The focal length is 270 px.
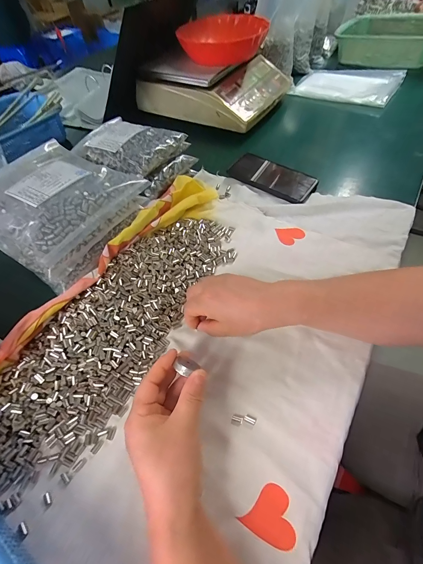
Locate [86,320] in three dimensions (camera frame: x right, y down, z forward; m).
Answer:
(-0.159, 0.049, 0.342)

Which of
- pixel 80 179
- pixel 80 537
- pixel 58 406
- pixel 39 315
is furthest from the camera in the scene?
pixel 80 179

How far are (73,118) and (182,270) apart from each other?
642mm

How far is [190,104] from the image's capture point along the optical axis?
63.0cm

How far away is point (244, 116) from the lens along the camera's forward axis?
2.045ft

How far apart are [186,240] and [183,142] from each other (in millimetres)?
200

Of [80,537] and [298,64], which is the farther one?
[298,64]

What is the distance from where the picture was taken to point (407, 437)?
37.8 cm

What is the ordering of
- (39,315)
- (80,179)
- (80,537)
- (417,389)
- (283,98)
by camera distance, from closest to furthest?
(80,537), (39,315), (80,179), (417,389), (283,98)

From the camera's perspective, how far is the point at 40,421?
0.294m

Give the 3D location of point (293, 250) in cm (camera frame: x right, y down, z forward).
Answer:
(12.8, -4.9, 42.0)

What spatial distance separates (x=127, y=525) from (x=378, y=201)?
55.5cm

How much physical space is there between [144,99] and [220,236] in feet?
1.615

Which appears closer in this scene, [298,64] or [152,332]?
[152,332]

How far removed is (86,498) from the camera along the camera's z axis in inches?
10.19

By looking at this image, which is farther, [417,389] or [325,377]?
[417,389]

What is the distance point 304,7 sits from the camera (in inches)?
28.52

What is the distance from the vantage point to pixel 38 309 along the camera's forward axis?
1.101 feet

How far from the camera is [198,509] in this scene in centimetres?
20.8

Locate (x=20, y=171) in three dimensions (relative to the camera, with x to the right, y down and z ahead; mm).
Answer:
(-287, -167, 405)

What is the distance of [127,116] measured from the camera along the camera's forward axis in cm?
73.4

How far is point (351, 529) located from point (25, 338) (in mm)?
475

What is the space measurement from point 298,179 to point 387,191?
0.159 metres
